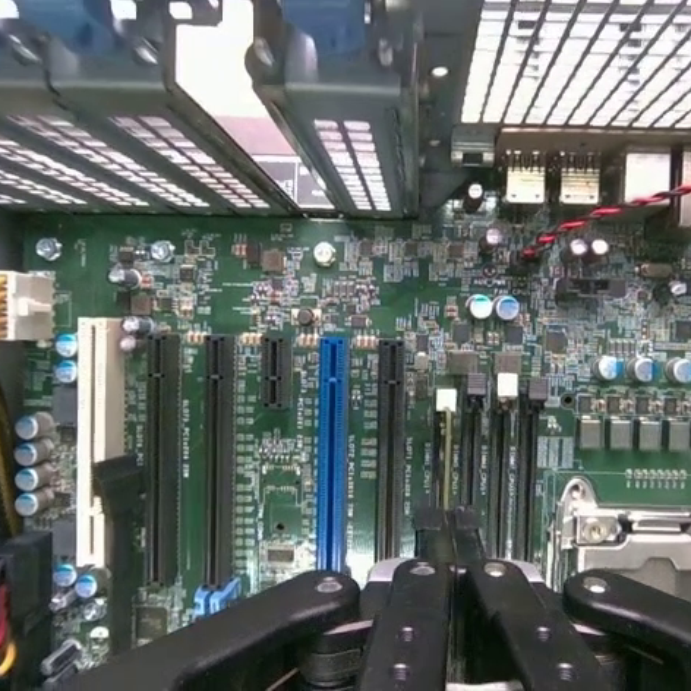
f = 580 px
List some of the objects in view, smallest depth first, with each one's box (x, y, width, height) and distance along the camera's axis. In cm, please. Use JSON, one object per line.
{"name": "white expansion slot", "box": [76, 318, 50, 249], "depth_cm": 19.5}
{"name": "cylindrical capacitor", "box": [591, 356, 30, 26], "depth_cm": 19.9}
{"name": "cylindrical capacitor", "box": [493, 296, 28, 26], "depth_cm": 19.9}
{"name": "cylindrical capacitor", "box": [466, 294, 27, 27], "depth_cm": 19.9}
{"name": "cylindrical capacitor", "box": [625, 357, 29, 27], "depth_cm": 19.9}
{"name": "black memory slot", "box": [375, 340, 31, 221], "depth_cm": 20.0}
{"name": "black memory slot", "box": [203, 335, 33, 252], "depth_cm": 20.0}
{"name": "cylindrical capacitor", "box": [53, 360, 25, 25], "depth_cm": 20.1}
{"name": "blue expansion slot", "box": [316, 337, 32, 235], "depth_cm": 20.1}
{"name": "cylindrical capacitor", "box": [13, 438, 41, 29], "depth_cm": 20.2}
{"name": "cylindrical capacitor", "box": [15, 411, 41, 30], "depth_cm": 20.2}
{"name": "cylindrical capacitor", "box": [15, 463, 41, 29], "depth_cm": 20.2}
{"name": "cylindrical capacitor", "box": [15, 488, 39, 29], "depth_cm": 20.3}
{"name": "black expansion slot", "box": [143, 334, 39, 252], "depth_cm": 20.3}

